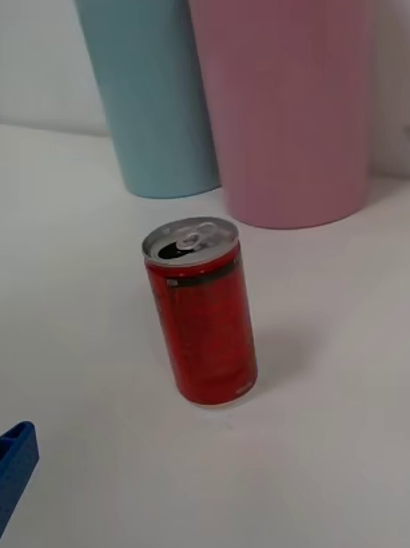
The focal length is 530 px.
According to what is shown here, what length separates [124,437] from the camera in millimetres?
307

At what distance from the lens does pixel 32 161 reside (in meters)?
0.81

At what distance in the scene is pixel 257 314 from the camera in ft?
1.27

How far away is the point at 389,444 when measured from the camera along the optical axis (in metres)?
0.27

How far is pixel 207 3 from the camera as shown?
0.42 m

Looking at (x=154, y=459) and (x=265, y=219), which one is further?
(x=265, y=219)

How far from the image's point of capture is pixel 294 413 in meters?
0.30

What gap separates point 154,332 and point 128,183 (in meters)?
0.28

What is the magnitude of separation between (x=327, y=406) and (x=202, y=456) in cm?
7.7

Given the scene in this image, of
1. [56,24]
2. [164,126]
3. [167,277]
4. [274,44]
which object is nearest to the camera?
[167,277]

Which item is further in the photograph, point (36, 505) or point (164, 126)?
point (164, 126)

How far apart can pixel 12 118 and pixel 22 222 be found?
1.607 ft

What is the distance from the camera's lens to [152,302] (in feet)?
1.39

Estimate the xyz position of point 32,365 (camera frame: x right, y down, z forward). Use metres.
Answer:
(-0.123, 0.066, 0.380)

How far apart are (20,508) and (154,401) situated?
94 mm

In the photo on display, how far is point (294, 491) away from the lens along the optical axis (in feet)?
0.84

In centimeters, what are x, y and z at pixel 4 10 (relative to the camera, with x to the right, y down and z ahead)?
(-32.4, -42.7, 86.4)

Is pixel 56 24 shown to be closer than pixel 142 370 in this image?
No

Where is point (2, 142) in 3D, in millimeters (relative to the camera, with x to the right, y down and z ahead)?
(-353, -229, 930)

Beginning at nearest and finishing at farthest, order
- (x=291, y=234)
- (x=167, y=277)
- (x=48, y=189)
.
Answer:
(x=167, y=277)
(x=291, y=234)
(x=48, y=189)

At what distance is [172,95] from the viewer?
20.96 inches

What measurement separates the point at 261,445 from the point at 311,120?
278 mm

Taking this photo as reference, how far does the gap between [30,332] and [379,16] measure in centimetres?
42.6
